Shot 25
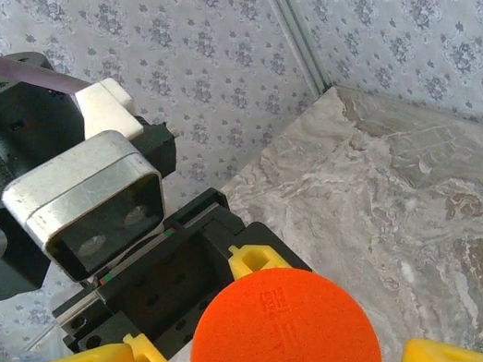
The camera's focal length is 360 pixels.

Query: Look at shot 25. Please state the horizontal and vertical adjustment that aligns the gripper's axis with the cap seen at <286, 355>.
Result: right: 0.2 inches, up: 0.1 inches
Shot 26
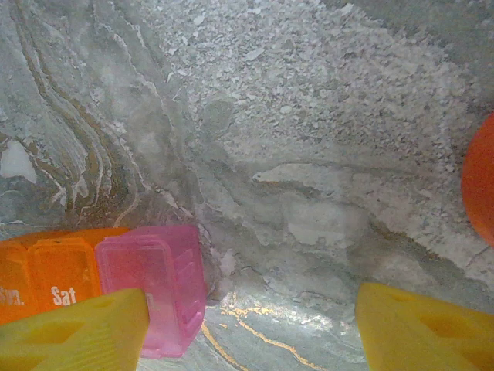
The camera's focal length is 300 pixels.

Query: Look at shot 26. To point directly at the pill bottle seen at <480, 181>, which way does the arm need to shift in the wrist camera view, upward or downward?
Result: up
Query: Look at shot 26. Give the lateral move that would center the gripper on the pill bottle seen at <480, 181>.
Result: right: 2.3 inches
